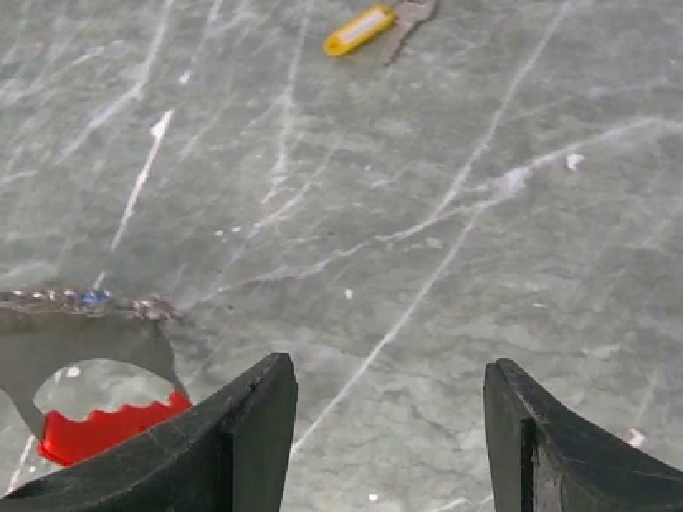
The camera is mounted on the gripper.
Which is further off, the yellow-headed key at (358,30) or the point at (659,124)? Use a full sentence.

Of the yellow-headed key at (358,30) and the point at (659,124), the one sitting further away is the yellow-headed key at (358,30).

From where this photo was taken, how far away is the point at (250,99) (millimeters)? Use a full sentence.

Measured from the camera, the point at (250,99) is 423 mm away.

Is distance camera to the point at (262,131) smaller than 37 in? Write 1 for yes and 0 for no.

1

